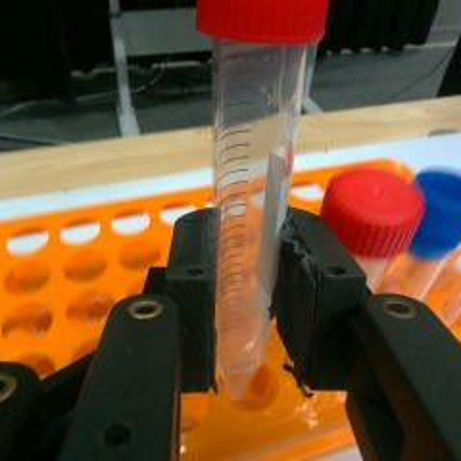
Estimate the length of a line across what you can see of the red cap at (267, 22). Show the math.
Real span: about 1.9 cm
Edge pixels: (196, 22), (325, 22)
Apparent span = 325 - 196 = 129 px
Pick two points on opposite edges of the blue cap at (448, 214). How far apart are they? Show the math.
Real span: about 2.0 cm
Edge pixels: (445, 254), (452, 174)
Apparent span = sqrt((452 - 445)^2 + (254 - 174)^2) = 80 px
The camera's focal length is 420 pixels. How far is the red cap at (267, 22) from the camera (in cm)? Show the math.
Distance from the camera = focal length * real span / apparent span = 420 * 1.9 / 129 = 6.2 cm
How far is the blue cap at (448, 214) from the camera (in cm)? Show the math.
Distance from the camera = focal length * real span / apparent span = 420 * 2.0 / 80 = 10.5 cm
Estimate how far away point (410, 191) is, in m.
0.09
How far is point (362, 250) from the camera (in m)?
0.09
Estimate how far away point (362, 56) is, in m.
2.23
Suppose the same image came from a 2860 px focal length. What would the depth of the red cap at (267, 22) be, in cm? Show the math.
Distance from the camera = focal length * real span / apparent span = 2860 * 1.9 / 129 = 42.1 cm
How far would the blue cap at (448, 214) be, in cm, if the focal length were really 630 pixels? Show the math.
Distance from the camera = focal length * real span / apparent span = 630 * 2.0 / 80 = 15.8 cm
